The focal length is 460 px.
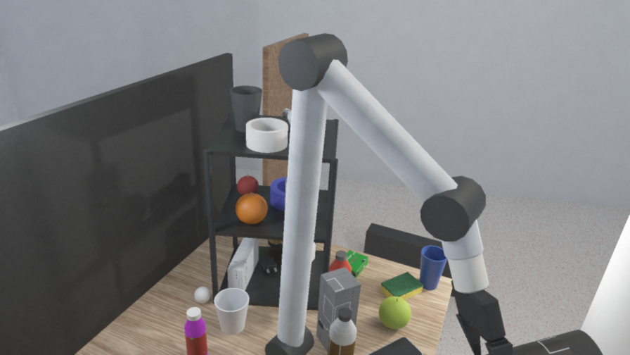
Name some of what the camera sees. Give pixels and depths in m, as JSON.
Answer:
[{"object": "cup", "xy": [245, 105], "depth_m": 1.104}, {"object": "sponge", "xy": [401, 286], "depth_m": 1.298}, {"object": "box", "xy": [243, 263], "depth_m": 1.242}, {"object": "bottle", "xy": [195, 333], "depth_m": 1.019}]

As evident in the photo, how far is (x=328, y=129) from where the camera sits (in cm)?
118.9

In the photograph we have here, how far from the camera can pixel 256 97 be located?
1.106 meters

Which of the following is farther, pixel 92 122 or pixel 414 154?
pixel 92 122

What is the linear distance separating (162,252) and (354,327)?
1.952 feet

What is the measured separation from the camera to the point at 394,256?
2.760 metres

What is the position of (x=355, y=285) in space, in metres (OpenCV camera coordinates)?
(0.091, 0.243, 1.038)

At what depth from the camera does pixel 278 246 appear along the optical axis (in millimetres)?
1469

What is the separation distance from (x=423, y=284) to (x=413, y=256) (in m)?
1.410

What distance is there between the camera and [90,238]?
1.031 m

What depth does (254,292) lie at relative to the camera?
127.0cm

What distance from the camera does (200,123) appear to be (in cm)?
131.5

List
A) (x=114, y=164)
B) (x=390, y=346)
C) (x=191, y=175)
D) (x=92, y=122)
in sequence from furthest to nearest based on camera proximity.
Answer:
1. (x=191, y=175)
2. (x=390, y=346)
3. (x=114, y=164)
4. (x=92, y=122)

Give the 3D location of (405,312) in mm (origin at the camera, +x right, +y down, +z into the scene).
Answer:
(227, 338, 1157)

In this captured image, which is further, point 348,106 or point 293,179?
point 293,179

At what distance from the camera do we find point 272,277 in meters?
1.329

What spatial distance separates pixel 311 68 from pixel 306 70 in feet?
0.034

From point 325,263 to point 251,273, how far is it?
0.913 feet
